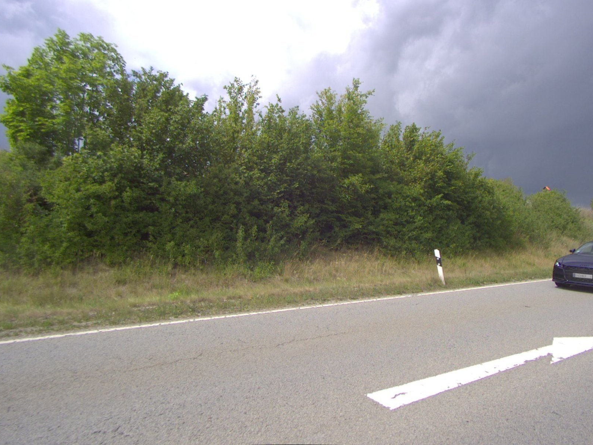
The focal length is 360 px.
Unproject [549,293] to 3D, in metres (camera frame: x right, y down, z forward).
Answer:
(6.17, 1.67, 8.89)

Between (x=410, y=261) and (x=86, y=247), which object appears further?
(x=410, y=261)

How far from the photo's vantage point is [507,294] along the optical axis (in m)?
8.62

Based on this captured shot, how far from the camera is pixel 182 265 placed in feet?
32.8

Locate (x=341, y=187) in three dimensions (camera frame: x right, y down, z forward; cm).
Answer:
(173, -128, 1403)

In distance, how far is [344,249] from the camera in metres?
13.8

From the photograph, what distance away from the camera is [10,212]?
9.14 m

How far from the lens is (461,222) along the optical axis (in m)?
17.9

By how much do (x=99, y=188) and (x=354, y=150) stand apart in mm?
8568

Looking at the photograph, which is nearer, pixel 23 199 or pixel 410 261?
pixel 23 199

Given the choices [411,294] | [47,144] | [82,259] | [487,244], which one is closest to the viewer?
[411,294]

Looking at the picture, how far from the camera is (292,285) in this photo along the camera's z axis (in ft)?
31.4

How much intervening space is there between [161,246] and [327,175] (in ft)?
22.2

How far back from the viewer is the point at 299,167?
12.9 meters

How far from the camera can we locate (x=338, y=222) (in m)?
14.4

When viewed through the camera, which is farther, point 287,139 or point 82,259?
point 287,139

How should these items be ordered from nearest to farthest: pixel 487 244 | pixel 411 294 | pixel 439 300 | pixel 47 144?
1. pixel 439 300
2. pixel 411 294
3. pixel 47 144
4. pixel 487 244

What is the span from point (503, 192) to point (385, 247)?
13.4 metres

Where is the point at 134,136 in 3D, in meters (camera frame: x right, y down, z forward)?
(-4.50, -2.30, 10.15)

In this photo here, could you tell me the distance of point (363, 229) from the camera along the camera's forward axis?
14500 millimetres

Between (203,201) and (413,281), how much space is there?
21.2 feet

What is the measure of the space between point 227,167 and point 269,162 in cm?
143

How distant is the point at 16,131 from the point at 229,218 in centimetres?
644
